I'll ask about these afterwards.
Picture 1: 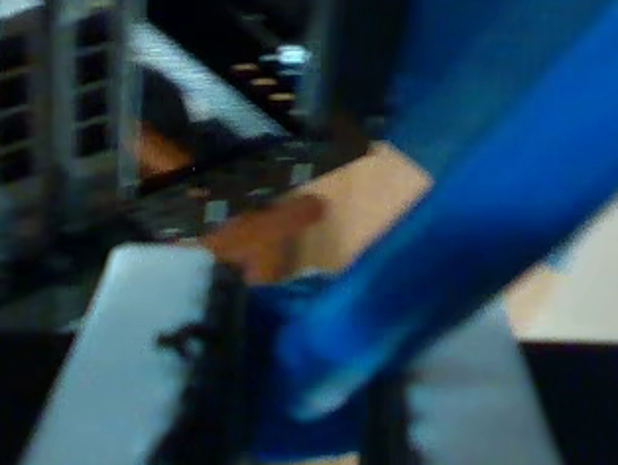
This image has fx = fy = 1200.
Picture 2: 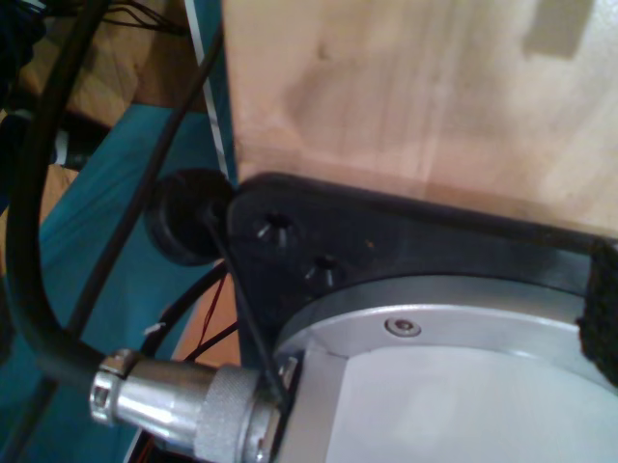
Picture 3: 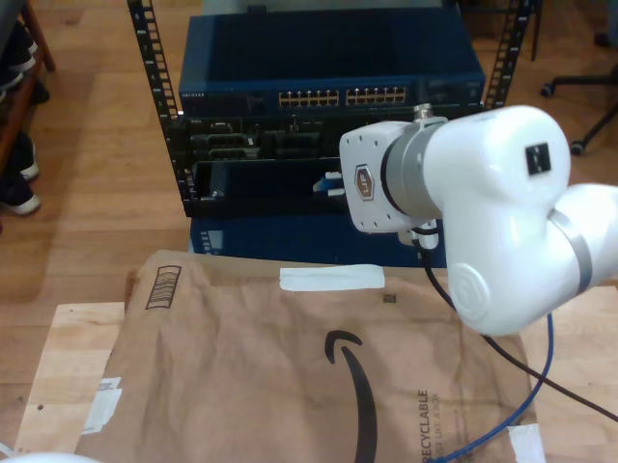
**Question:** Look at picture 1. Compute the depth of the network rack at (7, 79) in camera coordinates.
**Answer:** 332 mm.

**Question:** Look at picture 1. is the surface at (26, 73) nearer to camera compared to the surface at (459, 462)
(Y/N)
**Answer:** N.

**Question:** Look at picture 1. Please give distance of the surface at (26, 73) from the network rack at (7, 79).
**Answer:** 6 mm.

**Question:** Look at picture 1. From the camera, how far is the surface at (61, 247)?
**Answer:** 381 mm.

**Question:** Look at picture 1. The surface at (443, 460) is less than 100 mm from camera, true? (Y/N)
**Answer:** Y.

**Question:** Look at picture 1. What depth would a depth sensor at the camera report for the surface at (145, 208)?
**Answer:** 413 mm.

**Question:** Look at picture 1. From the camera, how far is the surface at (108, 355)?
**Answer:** 87 mm.

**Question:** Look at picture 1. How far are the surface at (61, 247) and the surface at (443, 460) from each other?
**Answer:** 318 mm.

